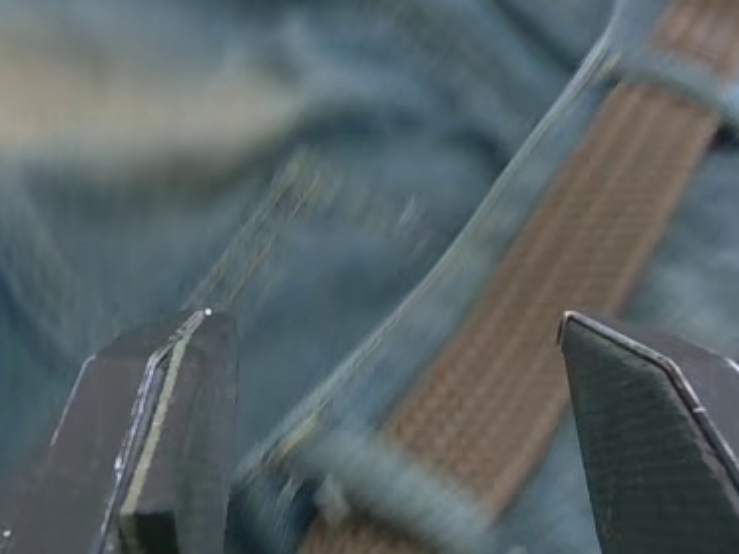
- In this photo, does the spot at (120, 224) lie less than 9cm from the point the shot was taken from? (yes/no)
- no
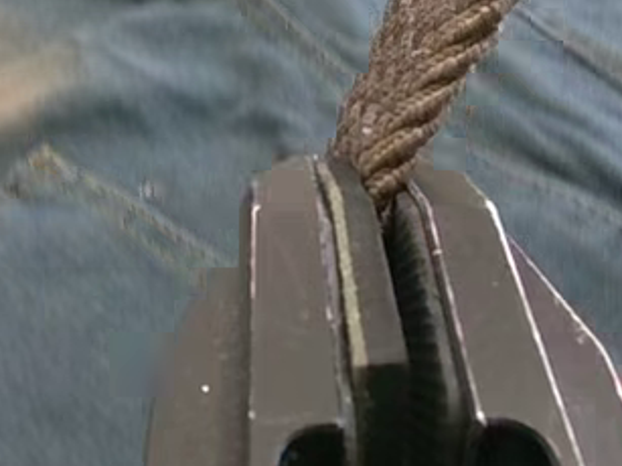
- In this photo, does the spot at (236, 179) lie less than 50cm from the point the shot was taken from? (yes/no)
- yes
